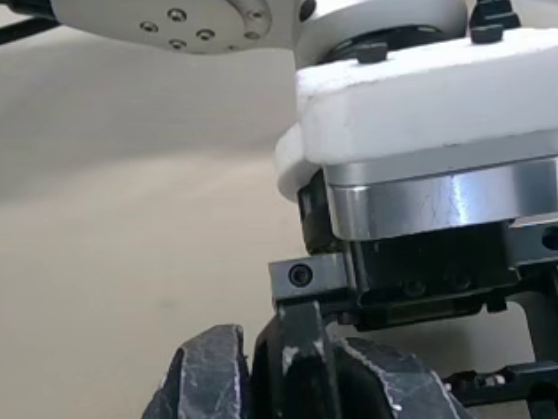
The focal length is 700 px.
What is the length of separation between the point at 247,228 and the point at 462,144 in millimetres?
126

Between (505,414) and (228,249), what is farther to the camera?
(228,249)

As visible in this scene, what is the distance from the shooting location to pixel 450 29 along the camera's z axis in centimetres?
16.6

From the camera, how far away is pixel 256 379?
0.08m

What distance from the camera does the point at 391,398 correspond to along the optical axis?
0.08 metres

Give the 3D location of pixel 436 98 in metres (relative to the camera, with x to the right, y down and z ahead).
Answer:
(0.023, -0.016, 0.106)

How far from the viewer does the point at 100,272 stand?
22.6 centimetres

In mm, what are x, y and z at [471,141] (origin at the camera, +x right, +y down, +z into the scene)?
(29, -10, 107)

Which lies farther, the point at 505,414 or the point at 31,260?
the point at 31,260

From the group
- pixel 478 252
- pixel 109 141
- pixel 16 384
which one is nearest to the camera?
pixel 478 252

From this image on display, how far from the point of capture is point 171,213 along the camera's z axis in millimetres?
235

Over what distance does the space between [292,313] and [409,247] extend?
0.07 meters

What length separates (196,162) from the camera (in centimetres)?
24.5

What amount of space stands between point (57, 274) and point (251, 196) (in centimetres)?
6.9

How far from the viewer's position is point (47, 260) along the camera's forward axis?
23.1cm

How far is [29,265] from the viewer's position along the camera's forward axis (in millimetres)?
231

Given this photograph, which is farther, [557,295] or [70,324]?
[70,324]

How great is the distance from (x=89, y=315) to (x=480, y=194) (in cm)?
14.5

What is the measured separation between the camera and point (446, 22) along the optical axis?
0.540 feet

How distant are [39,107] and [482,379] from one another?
0.20m

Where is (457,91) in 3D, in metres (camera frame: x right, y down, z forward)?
(0.026, -0.017, 0.106)

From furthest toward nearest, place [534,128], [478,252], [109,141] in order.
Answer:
[109,141] → [478,252] → [534,128]
